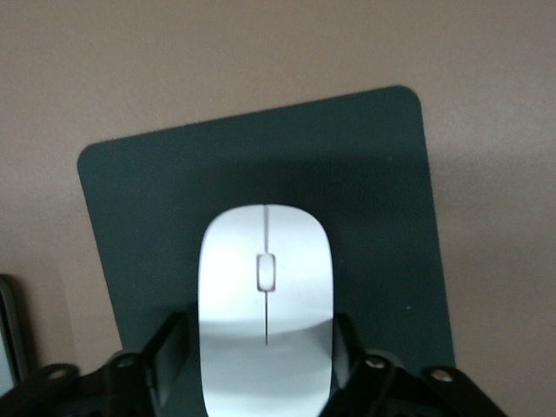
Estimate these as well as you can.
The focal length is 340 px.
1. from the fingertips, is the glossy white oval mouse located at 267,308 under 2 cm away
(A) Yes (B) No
B
